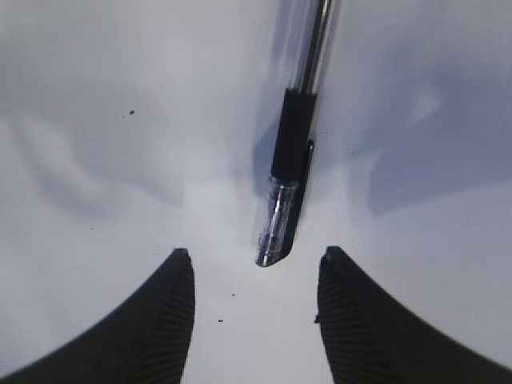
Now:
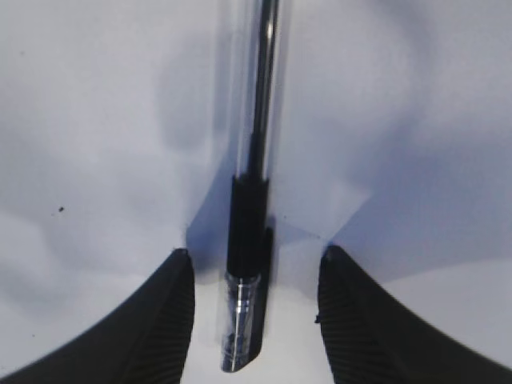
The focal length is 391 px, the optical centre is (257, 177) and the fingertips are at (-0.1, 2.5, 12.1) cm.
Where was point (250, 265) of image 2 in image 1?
[291, 170]
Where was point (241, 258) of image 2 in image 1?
[284, 162]
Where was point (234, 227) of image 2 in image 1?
[282, 134]
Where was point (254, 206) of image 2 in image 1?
[302, 116]
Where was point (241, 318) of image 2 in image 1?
[277, 219]
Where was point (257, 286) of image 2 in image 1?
[295, 190]
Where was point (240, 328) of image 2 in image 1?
[275, 228]
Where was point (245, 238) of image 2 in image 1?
[290, 144]
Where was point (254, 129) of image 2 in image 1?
[310, 51]
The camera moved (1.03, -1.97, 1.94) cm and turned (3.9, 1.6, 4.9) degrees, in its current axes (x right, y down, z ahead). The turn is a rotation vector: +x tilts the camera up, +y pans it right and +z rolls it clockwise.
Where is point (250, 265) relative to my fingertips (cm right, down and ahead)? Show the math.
In image 1: (291, 170)
Lens distortion: small
Corrected for the turn = (291, 170) rotated by (-3.9, -1.6, -4.9) degrees = (280, 194)
Parallax in y = 194 - 265 = -71 px
Pixels from centre = 194 - 177 = 17 px
Depth = (focal length · move down - pixels from centre · move ahead) / parallax = (391 · (-1.97) - 17 · 1.94) / (-71) = (-770.27 - 32.98) / (-71) = -803.25 / (-71) = 11.3 cm
Right of the camera = (x - centre x) · depth / focal length = (250 - 257) · 11.3 / 391 = -0.2 cm
Down from the camera = (y - centre y) · depth / focal length = (265 - 177) · 11.3 / 391 = 2.5 cm
Offset = (right, down, depth) - fingertips = (-0.2, 2.5, 11.3) - (-0.1, 2.5, 12.1) = (-0.1, 0.0, -0.8) cm
Would the fingertips close on that exact spot? yes
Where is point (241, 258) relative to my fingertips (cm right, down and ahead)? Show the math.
In image 1: (284, 162)
Lens distortion: small
Corrected for the turn = (284, 162) rotated by (-3.9, -1.6, -4.9) degrees = (273, 187)
Parallax in y = 187 - 258 = -71 px
Pixels from centre = 187 - 177 = 10 px
Depth = (focal length · move down - pixels from centre · move ahead) / parallax = (391 · (-1.97) - 10 · 1.94) / (-71) = (-770.27 - 19.4) / (-71) = -789.67 / (-71) = 11.1 cm
Right of the camera = (x - centre x) · depth / focal length = (241 - 257) · 11.1 / 391 = -0.5 cm
Down from the camera = (y - centre y) · depth / focal length = (258 - 177) · 11.1 / 391 = 2.3 cm
Offset = (right, down, depth) - fingertips = (-0.5, 2.3, 11.1) - (-0.1, 2.5, 12.1) = (-0.4, -0.2, -1.0) cm
Would the fingertips close on that exact spot? yes
